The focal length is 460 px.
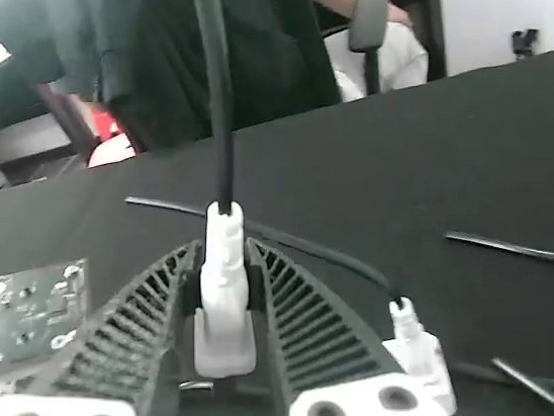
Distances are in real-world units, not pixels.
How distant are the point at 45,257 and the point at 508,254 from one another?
37.9 centimetres

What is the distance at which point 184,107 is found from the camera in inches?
22.83

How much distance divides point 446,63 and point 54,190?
3.788ft

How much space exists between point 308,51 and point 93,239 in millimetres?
432

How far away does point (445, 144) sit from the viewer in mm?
348

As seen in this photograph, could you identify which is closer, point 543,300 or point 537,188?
point 543,300

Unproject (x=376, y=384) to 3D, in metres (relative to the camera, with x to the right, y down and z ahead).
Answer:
(0.017, 0.030, 0.082)

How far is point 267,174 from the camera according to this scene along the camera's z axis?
0.40 m

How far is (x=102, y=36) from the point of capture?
511 mm

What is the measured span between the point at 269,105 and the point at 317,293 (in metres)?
0.61

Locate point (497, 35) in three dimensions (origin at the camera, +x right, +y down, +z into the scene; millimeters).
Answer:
(603, -470, 1274)

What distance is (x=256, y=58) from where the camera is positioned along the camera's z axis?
2.128 ft

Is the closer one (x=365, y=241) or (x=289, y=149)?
(x=365, y=241)

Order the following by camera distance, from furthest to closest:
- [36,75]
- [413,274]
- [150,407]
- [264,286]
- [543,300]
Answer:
1. [36,75]
2. [413,274]
3. [543,300]
4. [264,286]
5. [150,407]

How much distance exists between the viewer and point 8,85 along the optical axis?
80.02 inches

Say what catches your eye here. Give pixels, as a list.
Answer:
- cable (214, 78)

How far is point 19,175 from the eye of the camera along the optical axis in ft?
7.51

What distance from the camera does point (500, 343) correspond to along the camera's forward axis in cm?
21.6
